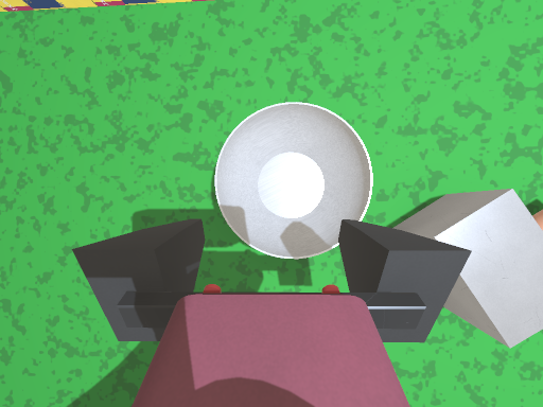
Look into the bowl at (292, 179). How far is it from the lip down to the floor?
3.3 cm.
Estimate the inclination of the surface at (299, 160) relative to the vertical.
90°.
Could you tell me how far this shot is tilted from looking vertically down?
3°.
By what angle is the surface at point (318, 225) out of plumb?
41°.
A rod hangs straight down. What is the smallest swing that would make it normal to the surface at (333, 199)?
47°.
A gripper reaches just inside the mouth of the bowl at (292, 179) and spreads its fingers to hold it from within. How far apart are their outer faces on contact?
9.7 cm.
